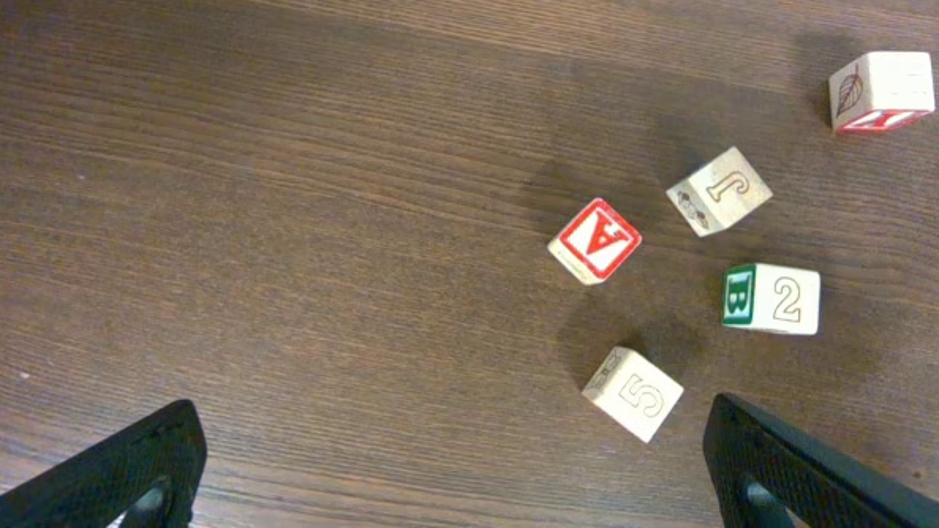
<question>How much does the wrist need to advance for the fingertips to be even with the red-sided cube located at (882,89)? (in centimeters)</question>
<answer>Around 19.2 cm forward.</answer>
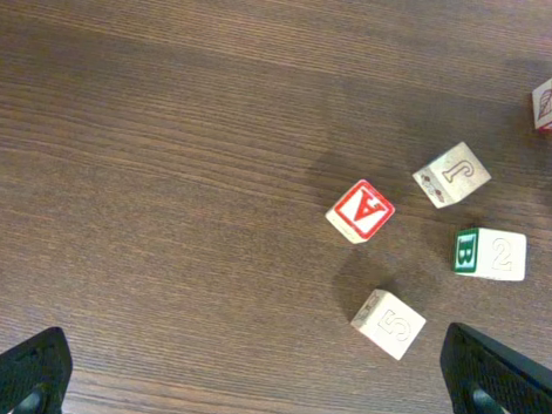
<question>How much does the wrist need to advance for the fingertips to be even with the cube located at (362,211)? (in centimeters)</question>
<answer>Around 14.9 cm forward.</answer>
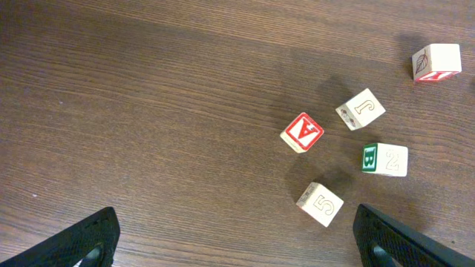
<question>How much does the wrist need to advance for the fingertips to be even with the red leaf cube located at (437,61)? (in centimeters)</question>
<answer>Around 19.2 cm forward.</answer>
